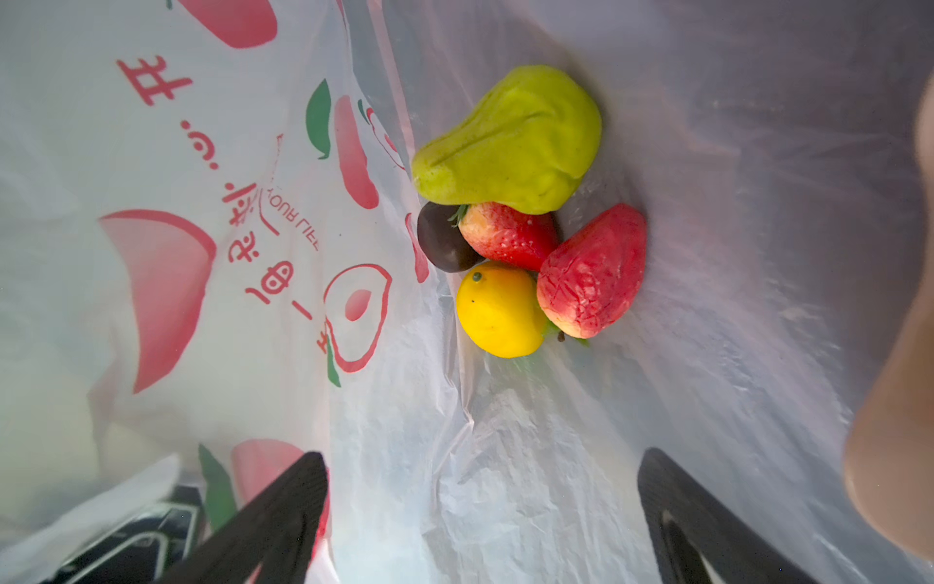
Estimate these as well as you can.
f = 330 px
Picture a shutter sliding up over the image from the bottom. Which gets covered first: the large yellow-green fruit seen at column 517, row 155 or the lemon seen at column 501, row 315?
The lemon.
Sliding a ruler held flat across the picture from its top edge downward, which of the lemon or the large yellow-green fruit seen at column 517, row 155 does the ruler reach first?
The large yellow-green fruit.
